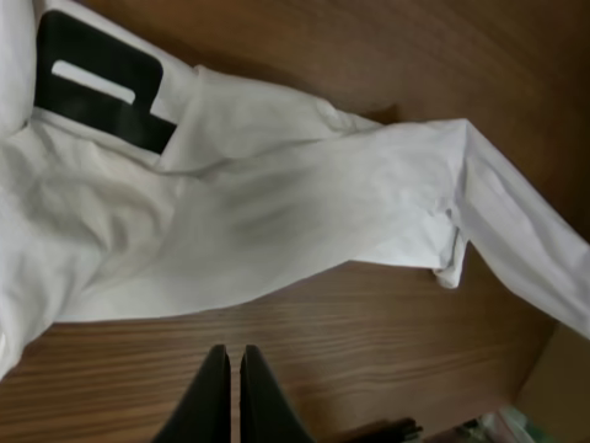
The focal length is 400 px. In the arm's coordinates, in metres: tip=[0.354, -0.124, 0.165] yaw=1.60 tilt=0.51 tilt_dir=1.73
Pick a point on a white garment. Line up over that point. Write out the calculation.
White garment: at (26, 227)
Spot straight below the gripper: (104, 190)
Gap right in the image ~ -0.040 m
Gap up in the image ~ -0.002 m
Image right, in the arm's axes = (cos(yaw), sin(yaw)) = (cos(1.60), sin(1.60)) = (-0.029, 1.000)
Image up, in the arm's axes = (-sin(yaw), cos(yaw)) = (-1.000, -0.029)
Move = gap right * image right + gap up * image up = -0.040 * (-0.029, 1.000) + (-0.002) * (-1.000, -0.029) = (0.003, -0.040) m
Target = tip + move = (0.354, -0.124) + (0.003, -0.040) = (0.357, -0.164) m
Length of the move = sqrt(0.003**2 + (-0.040)**2) = 0.040 m
Lined up to begin with (within 0.02 m)? 0.040 >= 0.02, so no
